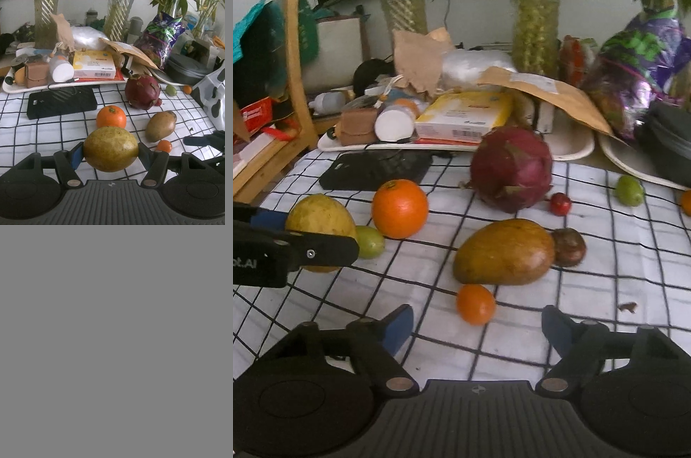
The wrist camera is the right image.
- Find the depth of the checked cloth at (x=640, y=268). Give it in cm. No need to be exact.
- approximately 18 centimeters
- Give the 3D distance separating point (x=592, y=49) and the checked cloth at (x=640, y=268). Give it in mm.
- approximately 629 millimeters
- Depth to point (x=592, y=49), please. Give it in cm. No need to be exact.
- approximately 51 centimeters
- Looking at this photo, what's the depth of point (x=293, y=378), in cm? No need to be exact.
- approximately 5 centimeters
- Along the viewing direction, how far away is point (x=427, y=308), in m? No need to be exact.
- approximately 0.19 meters
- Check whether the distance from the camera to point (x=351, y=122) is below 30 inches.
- yes
